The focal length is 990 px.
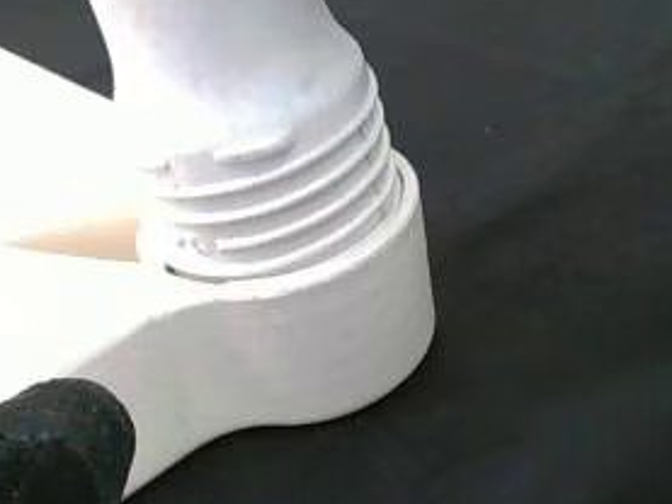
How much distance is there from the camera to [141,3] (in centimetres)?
19.7

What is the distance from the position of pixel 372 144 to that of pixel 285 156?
0.023m

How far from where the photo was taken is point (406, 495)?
23.1 centimetres

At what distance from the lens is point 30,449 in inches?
3.02

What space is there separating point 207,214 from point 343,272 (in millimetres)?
34

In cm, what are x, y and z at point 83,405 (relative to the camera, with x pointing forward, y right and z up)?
(9.2, -2.4, -1.5)

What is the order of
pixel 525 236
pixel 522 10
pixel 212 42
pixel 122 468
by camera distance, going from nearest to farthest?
1. pixel 122 468
2. pixel 212 42
3. pixel 525 236
4. pixel 522 10

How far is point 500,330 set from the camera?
0.873 feet

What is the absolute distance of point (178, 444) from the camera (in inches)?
9.58

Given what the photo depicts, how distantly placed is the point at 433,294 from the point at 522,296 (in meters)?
0.026

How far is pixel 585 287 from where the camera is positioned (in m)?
0.274

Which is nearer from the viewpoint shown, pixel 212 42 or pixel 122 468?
pixel 122 468

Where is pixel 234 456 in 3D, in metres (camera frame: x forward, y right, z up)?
(0.252, -0.026, -0.053)

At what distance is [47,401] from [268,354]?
0.490 ft

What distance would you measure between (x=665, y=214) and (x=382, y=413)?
0.363 feet

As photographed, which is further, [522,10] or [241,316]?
[522,10]

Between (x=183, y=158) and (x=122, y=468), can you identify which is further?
(x=183, y=158)

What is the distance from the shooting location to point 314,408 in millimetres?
247

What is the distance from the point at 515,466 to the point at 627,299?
0.215 ft

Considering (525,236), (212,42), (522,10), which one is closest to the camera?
(212,42)

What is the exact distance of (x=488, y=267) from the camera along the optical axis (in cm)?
28.9

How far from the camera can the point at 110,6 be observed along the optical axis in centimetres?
20.1

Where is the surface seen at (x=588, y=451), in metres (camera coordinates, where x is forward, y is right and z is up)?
(0.227, 0.059, -0.047)
